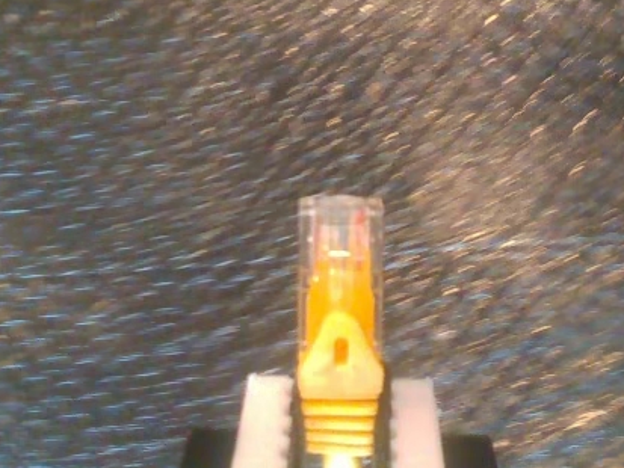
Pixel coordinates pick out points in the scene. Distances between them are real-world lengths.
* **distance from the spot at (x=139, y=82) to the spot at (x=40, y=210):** 54 mm
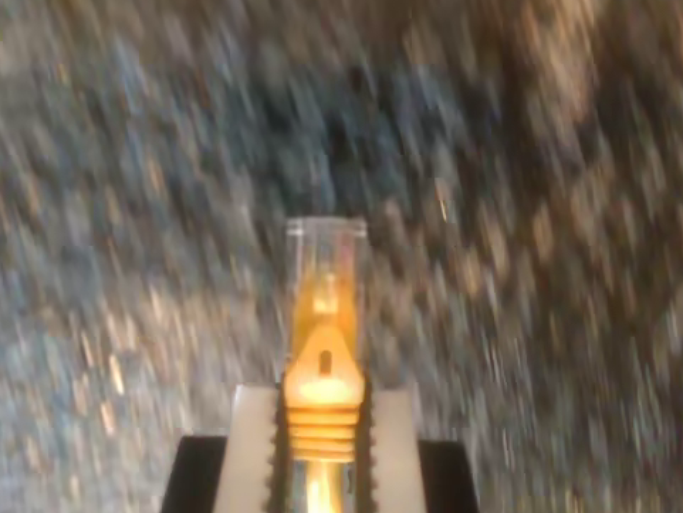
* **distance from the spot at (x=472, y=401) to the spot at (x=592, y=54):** 82 mm
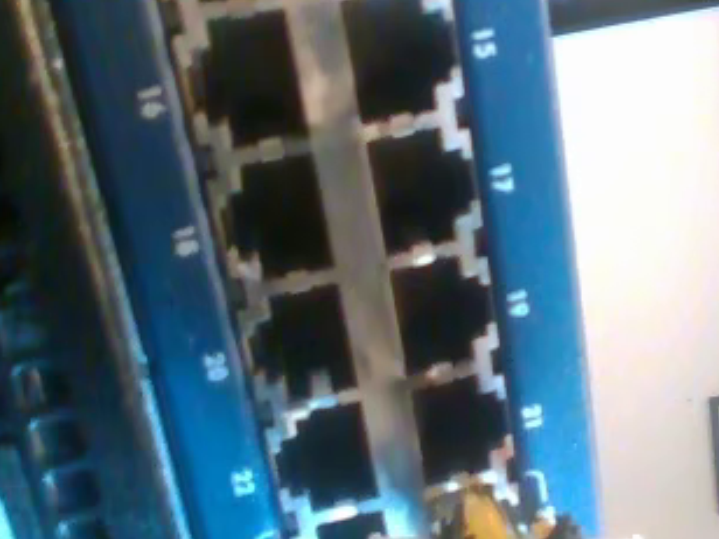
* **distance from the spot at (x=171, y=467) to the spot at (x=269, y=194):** 31 mm
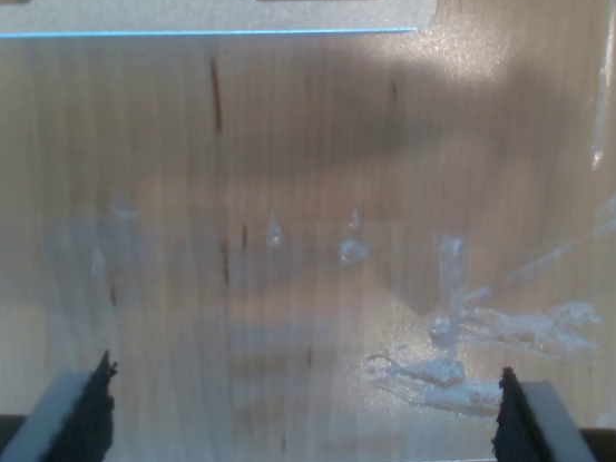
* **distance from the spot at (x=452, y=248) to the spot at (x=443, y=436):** 51 mm
